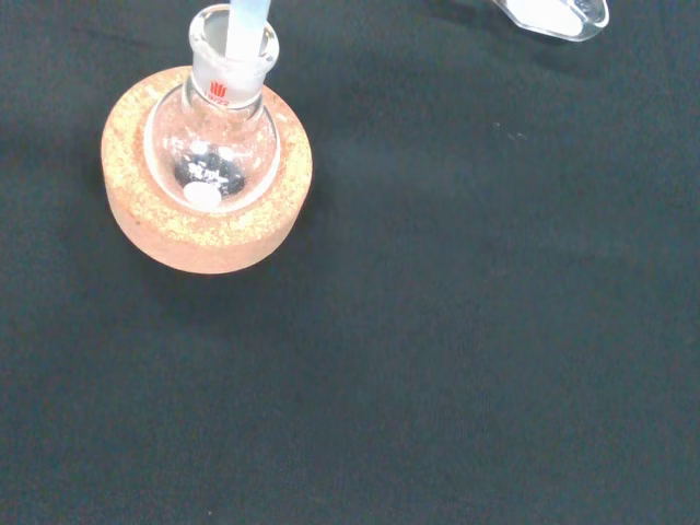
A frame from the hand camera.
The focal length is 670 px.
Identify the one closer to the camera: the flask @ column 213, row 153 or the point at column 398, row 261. flask @ column 213, row 153
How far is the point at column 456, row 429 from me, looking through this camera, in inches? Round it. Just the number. 11
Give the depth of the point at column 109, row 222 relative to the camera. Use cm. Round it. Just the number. 27
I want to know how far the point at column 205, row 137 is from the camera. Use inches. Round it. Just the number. 9
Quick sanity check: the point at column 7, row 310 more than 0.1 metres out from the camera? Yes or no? yes
